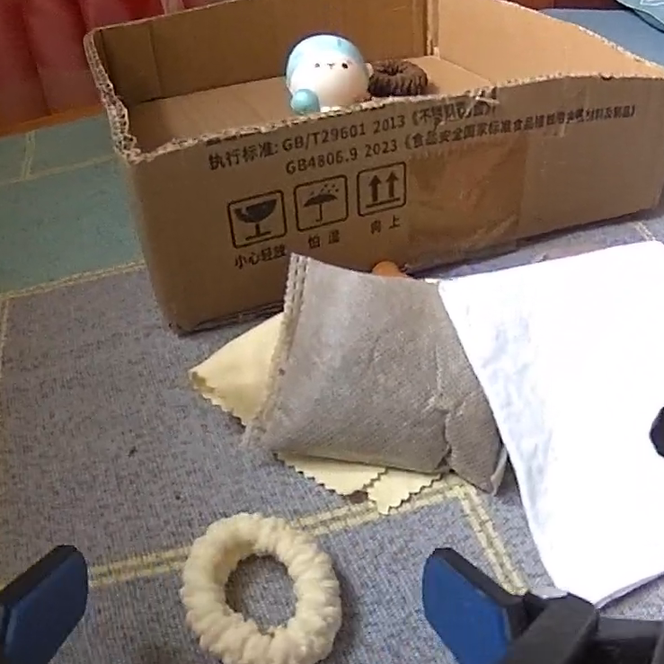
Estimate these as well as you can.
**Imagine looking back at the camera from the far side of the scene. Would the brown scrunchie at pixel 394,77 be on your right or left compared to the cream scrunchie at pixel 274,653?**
Left.

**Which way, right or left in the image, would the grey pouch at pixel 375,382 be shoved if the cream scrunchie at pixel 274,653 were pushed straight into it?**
Right.

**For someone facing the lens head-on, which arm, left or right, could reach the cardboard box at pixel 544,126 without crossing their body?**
Left.

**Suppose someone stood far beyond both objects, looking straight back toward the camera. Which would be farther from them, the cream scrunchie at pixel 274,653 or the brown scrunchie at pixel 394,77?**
The cream scrunchie.

